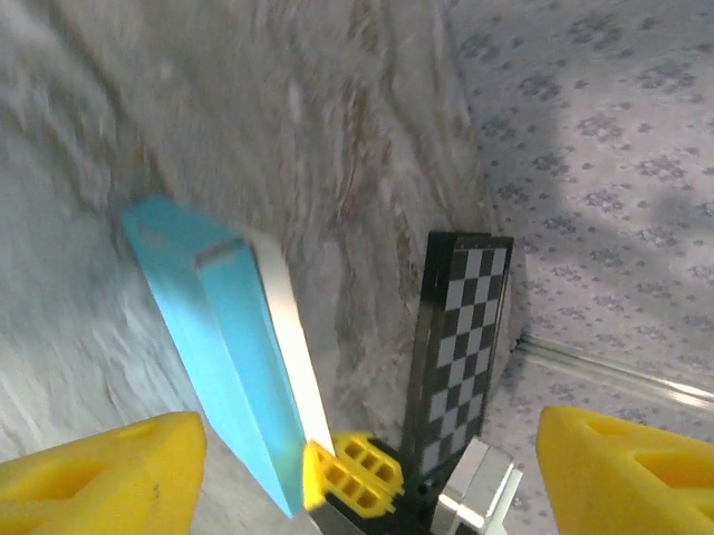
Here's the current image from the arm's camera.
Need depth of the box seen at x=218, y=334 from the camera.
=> About 22.3 centimeters
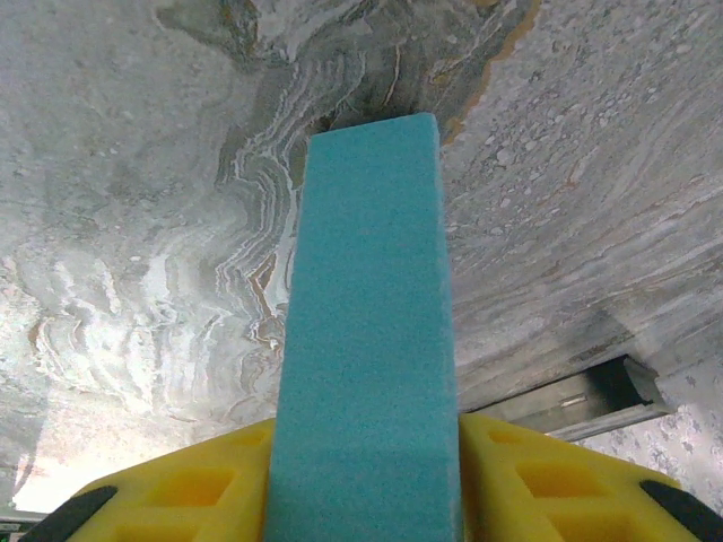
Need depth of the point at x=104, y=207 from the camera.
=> About 10.6 centimeters
